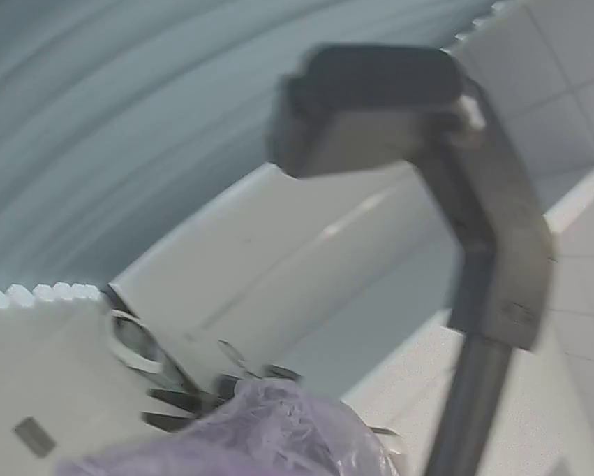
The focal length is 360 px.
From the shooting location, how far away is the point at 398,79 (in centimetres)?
16.1

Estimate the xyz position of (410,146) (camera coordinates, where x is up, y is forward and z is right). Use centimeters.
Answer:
(5.5, 20.6, 6.4)

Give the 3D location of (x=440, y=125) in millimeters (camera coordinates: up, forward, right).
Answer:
(61, 180, 71)

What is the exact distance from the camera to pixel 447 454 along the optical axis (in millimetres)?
179

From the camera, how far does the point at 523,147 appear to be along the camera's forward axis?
1.765 meters

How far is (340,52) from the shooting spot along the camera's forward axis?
15.9 cm

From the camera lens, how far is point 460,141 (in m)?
0.192

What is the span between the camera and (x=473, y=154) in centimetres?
19.5

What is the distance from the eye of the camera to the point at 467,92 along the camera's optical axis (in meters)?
0.167

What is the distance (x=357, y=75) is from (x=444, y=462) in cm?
21.8

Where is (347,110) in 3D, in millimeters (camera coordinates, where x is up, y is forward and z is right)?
(55, 156, 20)

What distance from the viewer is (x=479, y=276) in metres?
0.198

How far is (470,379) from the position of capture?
0.189 metres
